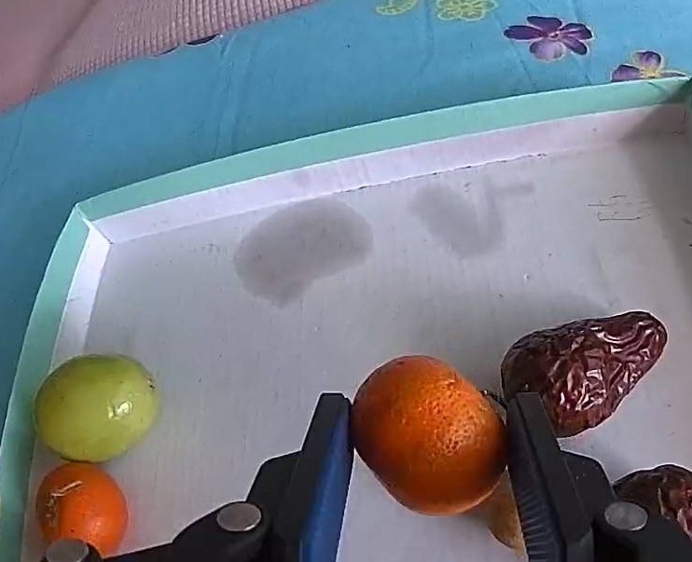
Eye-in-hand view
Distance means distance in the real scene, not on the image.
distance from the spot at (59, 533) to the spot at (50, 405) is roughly 0.046 metres
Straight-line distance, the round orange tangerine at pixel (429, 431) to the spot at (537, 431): 0.021 metres.
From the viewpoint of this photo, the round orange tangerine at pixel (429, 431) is 0.107 metres away.
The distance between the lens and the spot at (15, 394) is 0.206 metres.
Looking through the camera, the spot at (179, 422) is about 0.208 metres away.
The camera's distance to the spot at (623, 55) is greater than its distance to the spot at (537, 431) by 0.153 metres.
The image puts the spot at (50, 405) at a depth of 0.187 metres.
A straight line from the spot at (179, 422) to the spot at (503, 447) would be 0.139 metres long.
